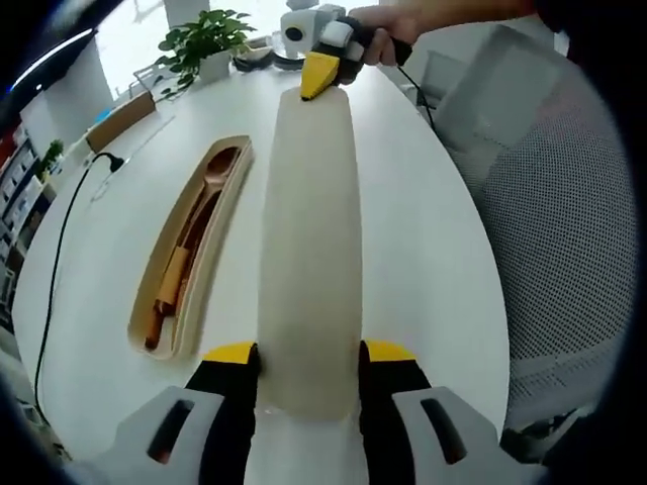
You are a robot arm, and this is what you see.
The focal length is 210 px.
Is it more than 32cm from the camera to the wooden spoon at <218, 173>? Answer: No
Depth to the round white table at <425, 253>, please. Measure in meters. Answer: 0.16m
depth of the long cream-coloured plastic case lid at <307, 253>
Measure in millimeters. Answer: 102mm
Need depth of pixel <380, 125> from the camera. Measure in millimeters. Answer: 279mm
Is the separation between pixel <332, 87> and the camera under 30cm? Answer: Yes
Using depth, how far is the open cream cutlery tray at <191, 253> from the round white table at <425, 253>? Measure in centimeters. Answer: 19cm
